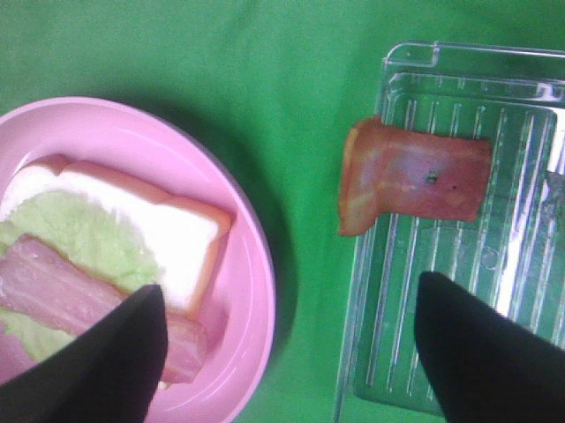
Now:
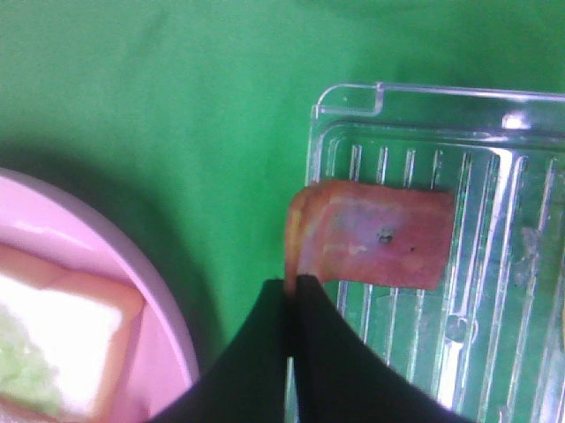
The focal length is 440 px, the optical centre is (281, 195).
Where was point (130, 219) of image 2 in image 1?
[222, 157]
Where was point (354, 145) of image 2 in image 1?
[410, 100]
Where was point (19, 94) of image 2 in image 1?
[142, 54]
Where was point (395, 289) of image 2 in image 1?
[438, 221]
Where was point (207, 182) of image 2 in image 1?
[286, 129]
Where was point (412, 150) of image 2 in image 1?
[459, 105]
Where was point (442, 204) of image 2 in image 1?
[481, 150]
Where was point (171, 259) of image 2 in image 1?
[254, 191]
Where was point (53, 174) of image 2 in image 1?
[164, 118]
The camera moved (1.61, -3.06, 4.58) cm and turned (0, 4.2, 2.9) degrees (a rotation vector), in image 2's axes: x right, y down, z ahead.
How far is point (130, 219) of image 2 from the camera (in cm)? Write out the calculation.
Match in image 1: (222, 157)
Lens distortion: small
Without the rotation = (222, 157) rotated by (0, -4.2, -2.9) degrees = (187, 160)
Disparity in y = 160 - 219 = -59 px
Pixels from centre = 160 - 195 = -35 px
Depth = (focal length * move down - pixels from centre * move ahead) / disparity = (440 * (-3.06) - (-35) * 4.58) / (-59) = (-1346.4 - (-160.3)) / (-59) = -1186.1 / (-59) = 20.1 cm
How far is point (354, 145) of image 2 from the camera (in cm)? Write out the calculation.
Match in image 1: (410, 100)
Lens distortion: small
Without the rotation = (410, 100) rotated by (0, -4.2, -2.9) degrees = (371, 96)
Disparity in y = 96 - 145 = -49 px
Pixels from centre = 96 - 195 = -99 px
Depth = (focal length * move down - pixels from centre * move ahead) / disparity = (440 * (-3.06) - (-99) * 4.58) / (-49) = (-1346.4 - (-453.42)) / (-49) = -892.98 / (-49) = 18.2 cm
